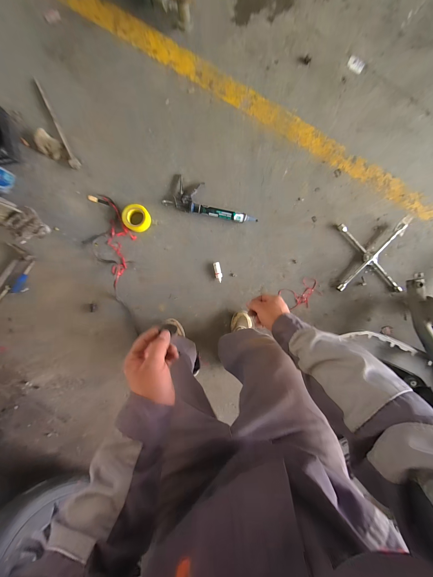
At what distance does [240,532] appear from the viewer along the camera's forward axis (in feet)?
0.744

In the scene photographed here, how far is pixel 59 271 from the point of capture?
40.32 inches

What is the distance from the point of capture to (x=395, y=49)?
107.9cm

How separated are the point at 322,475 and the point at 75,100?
1531 millimetres

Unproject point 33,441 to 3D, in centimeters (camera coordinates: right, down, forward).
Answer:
(-81.9, 68.4, 99.1)

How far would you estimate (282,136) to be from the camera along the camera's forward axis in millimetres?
1057

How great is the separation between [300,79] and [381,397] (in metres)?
1.389

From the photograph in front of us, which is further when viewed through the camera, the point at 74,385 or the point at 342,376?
the point at 74,385

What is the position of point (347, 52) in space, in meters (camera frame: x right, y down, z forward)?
(0.633, -1.139, 1.070)

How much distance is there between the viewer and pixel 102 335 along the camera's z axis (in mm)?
1036

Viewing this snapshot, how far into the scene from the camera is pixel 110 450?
283 mm

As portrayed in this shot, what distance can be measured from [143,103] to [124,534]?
1.393m

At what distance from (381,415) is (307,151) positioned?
114.7 centimetres

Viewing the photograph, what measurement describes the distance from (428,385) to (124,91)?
6.308 feet

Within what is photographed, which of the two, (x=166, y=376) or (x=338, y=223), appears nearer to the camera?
(x=166, y=376)

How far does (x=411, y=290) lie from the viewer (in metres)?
0.958

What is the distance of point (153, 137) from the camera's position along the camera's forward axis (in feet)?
3.391

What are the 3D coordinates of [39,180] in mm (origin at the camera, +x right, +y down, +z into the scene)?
(-793, -484, 991)

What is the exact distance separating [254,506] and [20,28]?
72.14 inches

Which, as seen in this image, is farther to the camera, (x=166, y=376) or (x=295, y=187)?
(x=295, y=187)

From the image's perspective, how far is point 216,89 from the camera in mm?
1045
